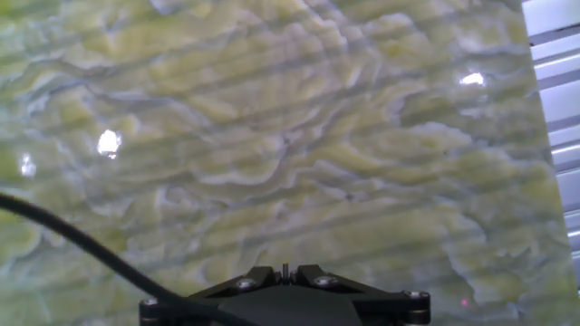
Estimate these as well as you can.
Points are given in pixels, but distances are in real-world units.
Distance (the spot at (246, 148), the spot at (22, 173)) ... 23.1 cm
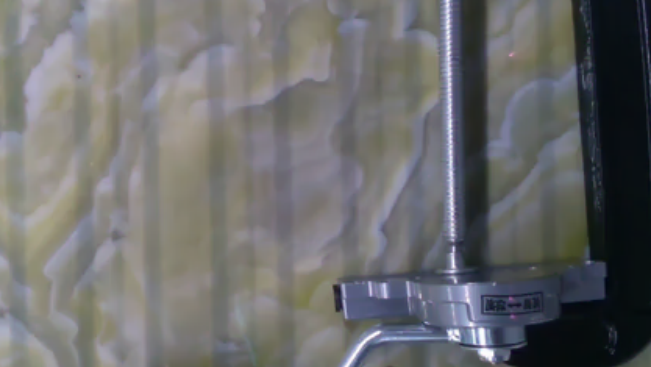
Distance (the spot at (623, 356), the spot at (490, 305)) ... 13.1 cm
